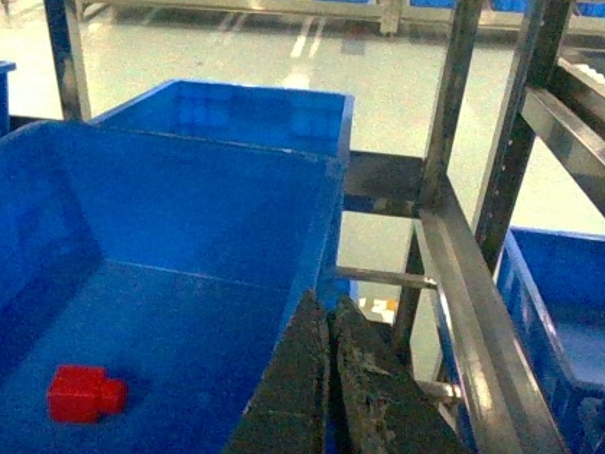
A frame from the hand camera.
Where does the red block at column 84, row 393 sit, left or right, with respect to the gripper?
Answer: left
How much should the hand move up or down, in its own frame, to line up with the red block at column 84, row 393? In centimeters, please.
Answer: down by 30.2
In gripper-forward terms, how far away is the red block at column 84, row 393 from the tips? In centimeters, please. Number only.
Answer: 22.7
